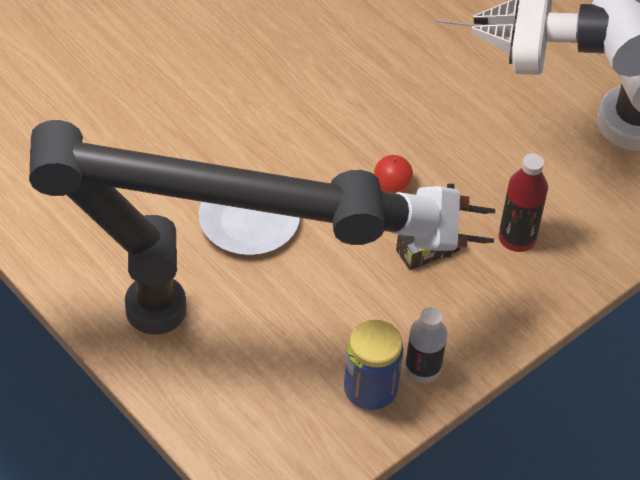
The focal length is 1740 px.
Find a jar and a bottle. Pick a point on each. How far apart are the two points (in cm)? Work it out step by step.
Jar: at (373, 364), depth ≈ 235.2 cm
Bottle: at (426, 346), depth ≈ 240.4 cm
Difference in the image plane ≈ 7.8 cm
Depth difference = 240.4 - 235.2 = 5.2 cm
Straight-line distance = sqrt(difference in the image plane^2 + depth difference^2) = sqrt(7.8^2 + 5.2^2) = 9.4 cm
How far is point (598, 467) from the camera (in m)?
3.22
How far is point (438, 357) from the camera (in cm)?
243.3
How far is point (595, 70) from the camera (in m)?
2.86
